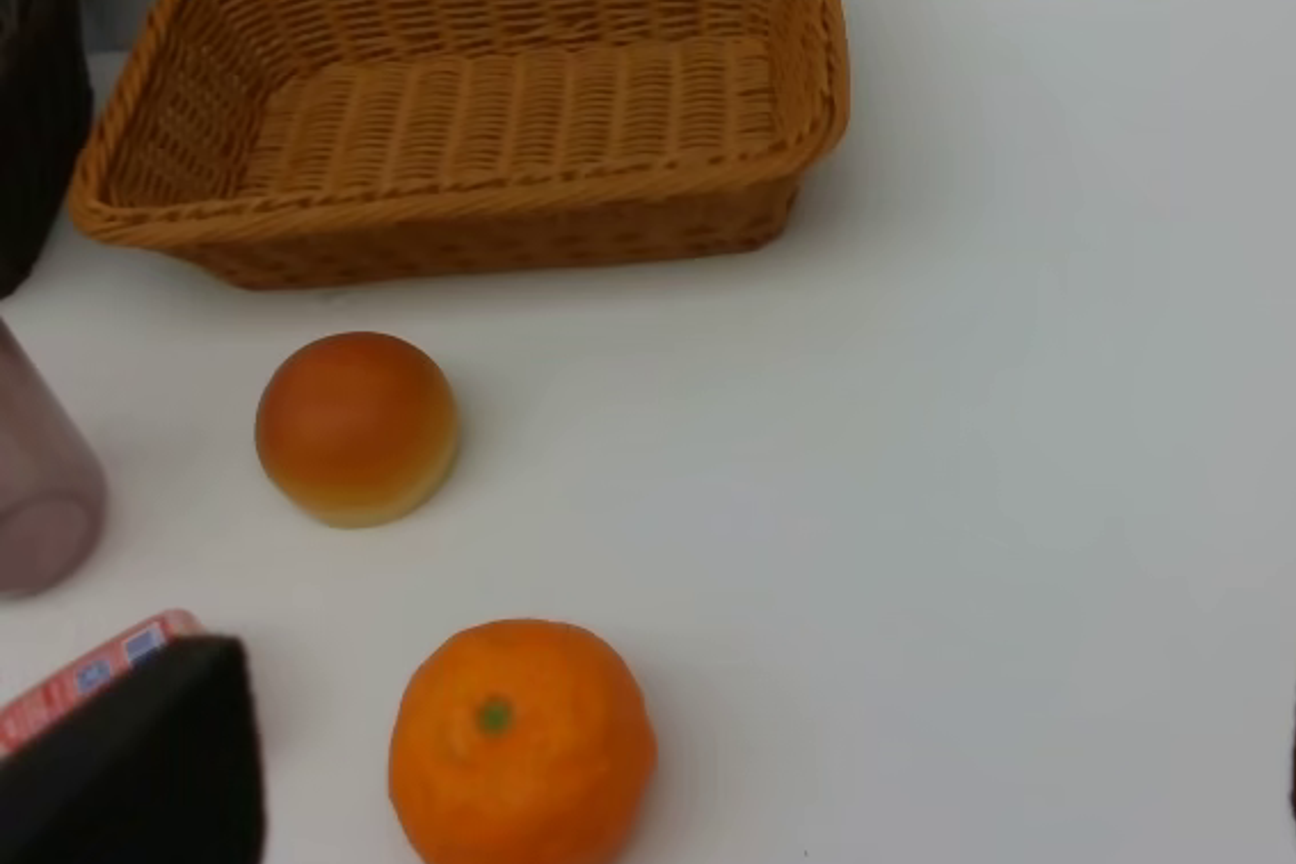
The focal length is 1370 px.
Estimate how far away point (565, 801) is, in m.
0.35
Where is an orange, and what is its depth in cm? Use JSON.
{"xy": [520, 748], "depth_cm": 35.7}
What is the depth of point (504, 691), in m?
0.37
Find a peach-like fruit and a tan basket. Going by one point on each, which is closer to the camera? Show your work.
Peach-like fruit: at (357, 426), depth ~ 44.9 cm
Tan basket: at (467, 83), depth ~ 63.7 cm
Compare the depths: 44.9 < 63.7
Answer: peach-like fruit
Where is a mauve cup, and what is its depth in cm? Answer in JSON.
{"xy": [35, 478], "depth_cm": 45.3}
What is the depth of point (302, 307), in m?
0.56
